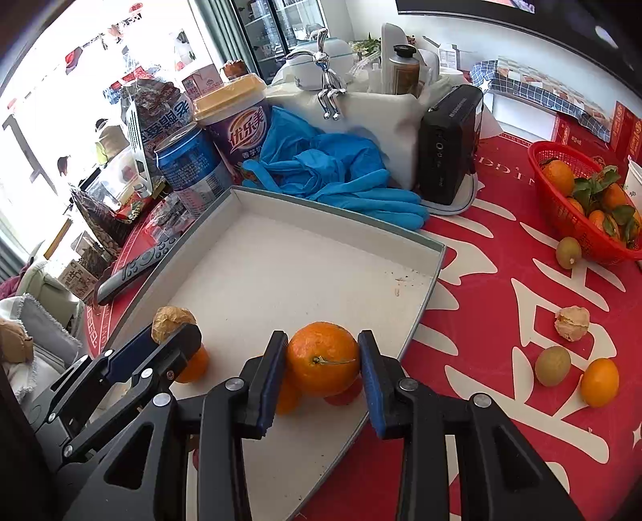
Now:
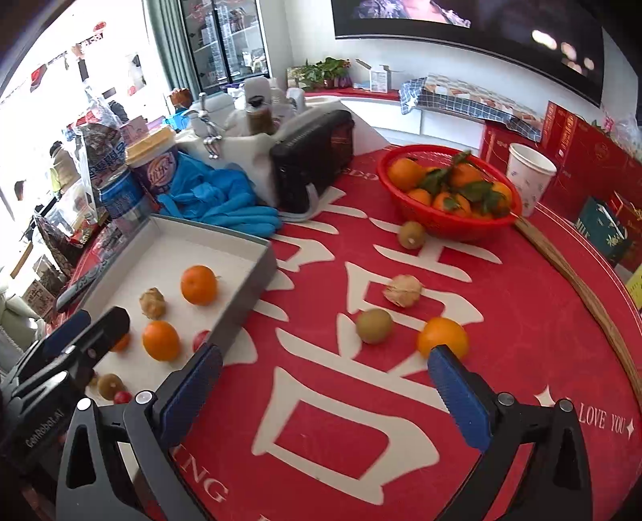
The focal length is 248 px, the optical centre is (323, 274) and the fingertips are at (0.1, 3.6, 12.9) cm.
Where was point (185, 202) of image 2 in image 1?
[284, 172]
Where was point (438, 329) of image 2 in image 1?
[604, 371]
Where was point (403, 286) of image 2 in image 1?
[579, 320]
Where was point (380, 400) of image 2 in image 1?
[544, 445]
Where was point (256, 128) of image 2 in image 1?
[402, 85]
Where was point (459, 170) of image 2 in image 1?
[612, 190]
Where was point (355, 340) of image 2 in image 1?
[528, 380]
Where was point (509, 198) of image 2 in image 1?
[639, 225]
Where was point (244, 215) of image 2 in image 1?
[382, 199]
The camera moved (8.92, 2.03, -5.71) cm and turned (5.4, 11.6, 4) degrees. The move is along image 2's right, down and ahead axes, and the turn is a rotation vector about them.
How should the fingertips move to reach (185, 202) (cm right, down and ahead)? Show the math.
In image 1: (284, 172)
Lens distortion: too large to triangulate
Depth ≈ 27.4 cm
Right of the camera ≈ -17.8 cm
Down from the camera ≈ -9.3 cm
Offset = (right, down, depth) − fingertips = (-17.8, -9.3, 27.4) − (0.1, 3.6, 12.9) = (-17.9, -12.9, 14.5) cm
Would closing now pinch that exact spot? no
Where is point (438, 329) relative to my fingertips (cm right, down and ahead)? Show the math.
In image 1: (604, 371)
Lens distortion: too large to triangulate
Depth ≈ 15.1 cm
Right of the camera ≈ 7.7 cm
Down from the camera ≈ 3.7 cm
Offset = (right, down, depth) − fingertips = (7.7, 3.7, 15.1) − (0.1, 3.6, 12.9) = (7.6, 0.1, 2.2) cm
Would closing now pinch that exact spot? no
